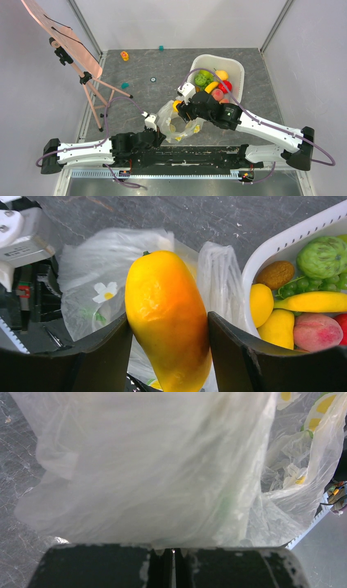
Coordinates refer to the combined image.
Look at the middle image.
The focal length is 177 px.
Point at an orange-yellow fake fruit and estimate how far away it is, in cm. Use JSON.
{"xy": [167, 314], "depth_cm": 11.2}
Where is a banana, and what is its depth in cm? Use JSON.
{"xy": [311, 301], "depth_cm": 28.8}
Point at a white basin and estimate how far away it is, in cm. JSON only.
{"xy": [283, 240], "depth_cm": 22.5}
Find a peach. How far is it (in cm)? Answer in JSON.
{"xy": [317, 330], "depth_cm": 29.1}
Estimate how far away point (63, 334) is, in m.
0.351
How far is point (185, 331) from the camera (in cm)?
11.7
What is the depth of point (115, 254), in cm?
18.7
